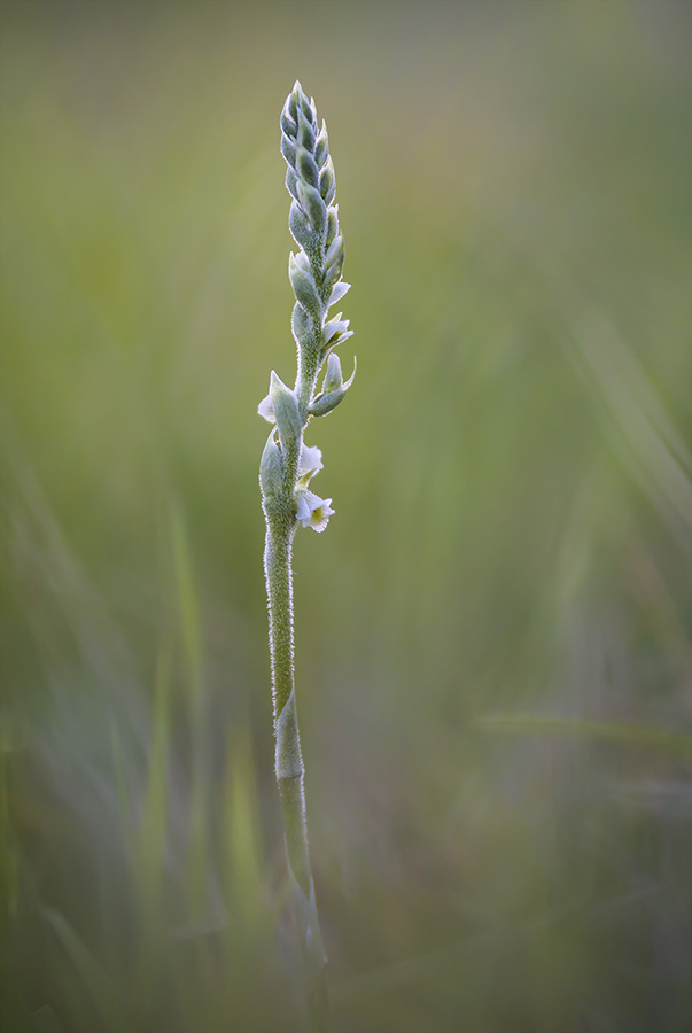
The depth offset of the spot at pixel x=40, y=665 relative to the dewy stem @ x=292, y=753 is 4 centimetres.
From the lens, the spot at pixel x=614, y=848 is about 16 centimetres away.
The vector from the dewy stem @ x=292, y=753 to the spot at pixel x=614, y=848 has a length of 5 centimetres.
Measured from the camera, the flower bud @ x=303, y=286 is 15 centimetres away.
Looking through the camera, the spot at pixel x=660, y=808 is about 17 centimetres away.
The depth of the spot at pixel x=86, y=847 is 17 centimetres.
